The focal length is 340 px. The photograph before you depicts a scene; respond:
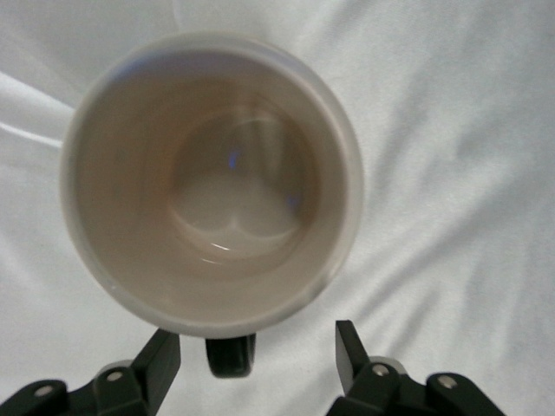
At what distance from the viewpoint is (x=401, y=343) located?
19.1 centimetres

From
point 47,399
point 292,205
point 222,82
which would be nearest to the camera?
point 47,399

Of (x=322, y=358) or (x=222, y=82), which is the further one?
(x=322, y=358)

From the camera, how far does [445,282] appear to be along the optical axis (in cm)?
18.8

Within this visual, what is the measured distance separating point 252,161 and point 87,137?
7.9 cm

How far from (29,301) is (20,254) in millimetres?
27

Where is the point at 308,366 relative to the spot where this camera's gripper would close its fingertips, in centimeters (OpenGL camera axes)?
(2.7, -3.0, -2.8)

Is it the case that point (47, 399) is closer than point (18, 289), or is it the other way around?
point (47, 399)

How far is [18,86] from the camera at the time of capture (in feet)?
0.578

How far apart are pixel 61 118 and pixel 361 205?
0.550ft

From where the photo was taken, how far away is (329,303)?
18.8cm

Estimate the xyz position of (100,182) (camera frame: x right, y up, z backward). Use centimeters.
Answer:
(-5.7, 0.9, -10.6)

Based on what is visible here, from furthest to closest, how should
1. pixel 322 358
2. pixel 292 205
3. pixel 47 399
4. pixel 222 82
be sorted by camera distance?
pixel 322 358, pixel 292 205, pixel 222 82, pixel 47 399

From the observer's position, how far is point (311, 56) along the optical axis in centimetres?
17.5

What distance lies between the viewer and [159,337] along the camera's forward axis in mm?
137

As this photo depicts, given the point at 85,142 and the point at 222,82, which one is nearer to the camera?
the point at 85,142

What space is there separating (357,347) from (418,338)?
3.29 inches

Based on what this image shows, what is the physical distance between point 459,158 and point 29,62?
0.771 feet

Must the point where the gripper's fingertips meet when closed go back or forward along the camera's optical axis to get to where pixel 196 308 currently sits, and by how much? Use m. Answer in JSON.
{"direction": "back", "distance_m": 0.063}

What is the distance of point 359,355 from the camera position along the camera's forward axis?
0.121 meters

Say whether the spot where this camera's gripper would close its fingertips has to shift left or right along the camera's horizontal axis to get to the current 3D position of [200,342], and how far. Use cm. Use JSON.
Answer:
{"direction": "left", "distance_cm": 3.4}

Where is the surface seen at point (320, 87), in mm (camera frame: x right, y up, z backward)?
(21, 63, -172)

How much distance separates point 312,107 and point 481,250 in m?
0.123

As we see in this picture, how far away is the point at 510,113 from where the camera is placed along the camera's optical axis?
0.588 ft

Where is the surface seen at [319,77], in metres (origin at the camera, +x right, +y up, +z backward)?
(0.021, 0.069, -0.174)

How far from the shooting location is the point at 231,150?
0.164 metres

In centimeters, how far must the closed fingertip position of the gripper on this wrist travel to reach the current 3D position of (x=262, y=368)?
4.2
